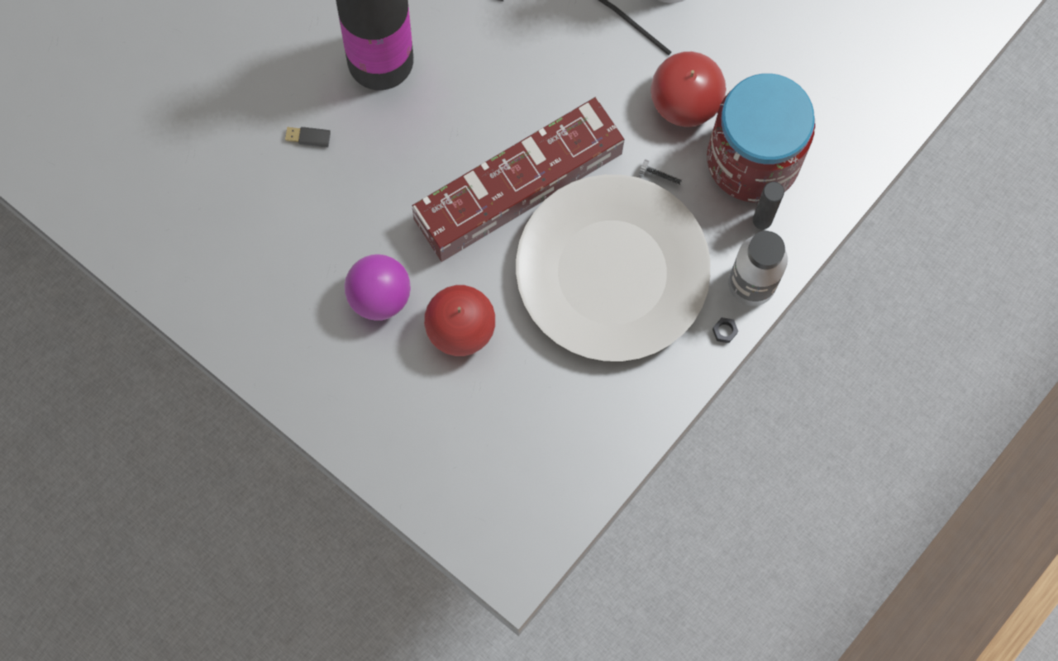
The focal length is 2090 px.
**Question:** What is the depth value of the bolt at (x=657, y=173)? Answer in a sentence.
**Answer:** Its depth is about 1.83 meters.

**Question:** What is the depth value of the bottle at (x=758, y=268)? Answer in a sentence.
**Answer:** Its depth is about 1.73 meters.

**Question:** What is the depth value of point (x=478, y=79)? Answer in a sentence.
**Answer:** Its depth is about 1.86 meters.

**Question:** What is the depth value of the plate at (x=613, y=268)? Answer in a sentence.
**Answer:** Its depth is about 1.82 meters.

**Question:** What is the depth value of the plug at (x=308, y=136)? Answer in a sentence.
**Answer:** Its depth is about 1.84 meters.

